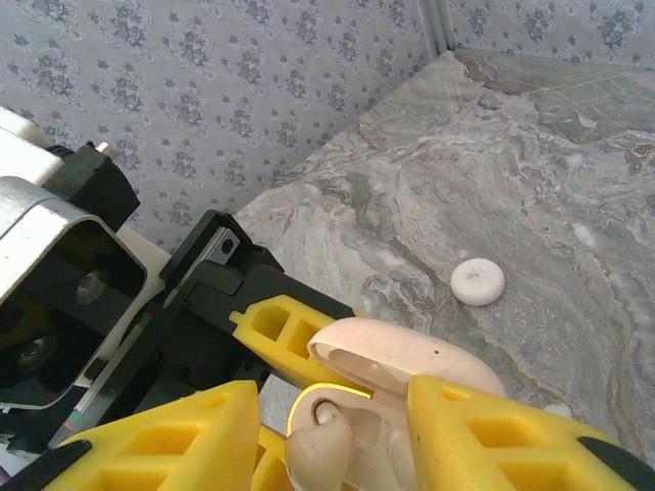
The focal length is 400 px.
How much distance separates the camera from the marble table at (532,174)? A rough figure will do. 0.46 m.
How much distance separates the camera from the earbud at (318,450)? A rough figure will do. 0.10 m.
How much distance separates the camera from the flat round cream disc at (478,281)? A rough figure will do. 0.38 m.
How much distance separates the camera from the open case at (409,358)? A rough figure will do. 0.10 m.
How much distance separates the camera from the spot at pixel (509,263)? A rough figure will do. 0.40 m.
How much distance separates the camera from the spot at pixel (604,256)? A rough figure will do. 0.36 m.
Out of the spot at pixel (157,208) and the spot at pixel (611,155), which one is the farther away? The more distant is the spot at pixel (157,208).
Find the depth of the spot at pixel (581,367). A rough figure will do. The spot at pixel (581,367) sits about 0.31 m away.
